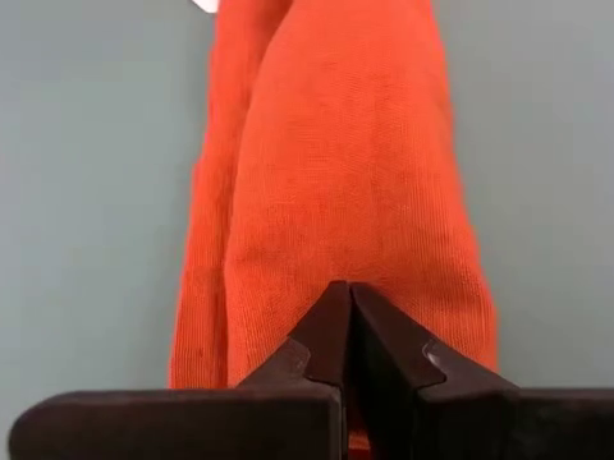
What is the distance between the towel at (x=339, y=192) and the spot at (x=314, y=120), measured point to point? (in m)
0.023m
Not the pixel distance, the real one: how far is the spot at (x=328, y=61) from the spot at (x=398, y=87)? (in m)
0.022m
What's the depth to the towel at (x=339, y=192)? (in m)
0.111m
